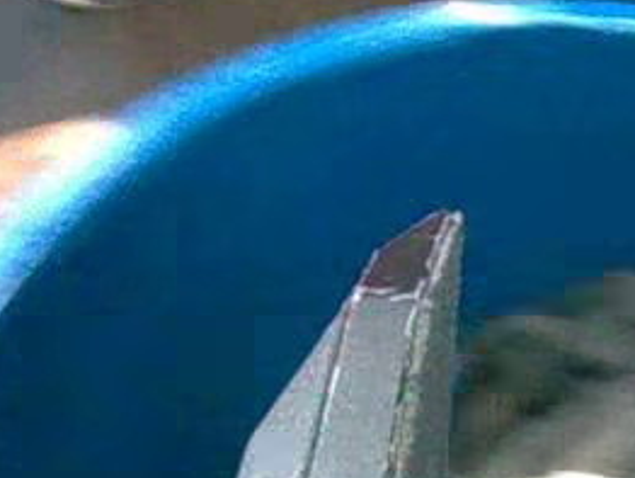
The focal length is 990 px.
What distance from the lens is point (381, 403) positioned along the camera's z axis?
7.8 cm

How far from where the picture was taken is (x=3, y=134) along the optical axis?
1.094 meters

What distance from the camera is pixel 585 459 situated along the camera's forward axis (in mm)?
271

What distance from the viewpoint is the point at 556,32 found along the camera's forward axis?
0.925 feet

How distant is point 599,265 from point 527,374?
0.145ft

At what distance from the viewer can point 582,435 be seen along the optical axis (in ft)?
0.910

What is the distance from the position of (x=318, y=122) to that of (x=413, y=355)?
0.200 meters

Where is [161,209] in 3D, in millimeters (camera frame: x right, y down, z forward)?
(-38, -8, 263)

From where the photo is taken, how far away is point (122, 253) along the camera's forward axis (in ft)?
0.855

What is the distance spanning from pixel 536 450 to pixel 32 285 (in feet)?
0.462

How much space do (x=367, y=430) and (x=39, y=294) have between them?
180 millimetres

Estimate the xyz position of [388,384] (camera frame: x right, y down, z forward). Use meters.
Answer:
(0.006, 0.011, 0.080)

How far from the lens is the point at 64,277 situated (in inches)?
9.82

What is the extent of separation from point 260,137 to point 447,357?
0.605ft

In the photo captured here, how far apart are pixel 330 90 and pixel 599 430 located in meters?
0.120

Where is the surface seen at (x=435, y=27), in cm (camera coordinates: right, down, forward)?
(3.4, -6.0, 28.2)

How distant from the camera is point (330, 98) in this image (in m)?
0.277

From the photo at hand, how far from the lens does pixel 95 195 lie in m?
0.250
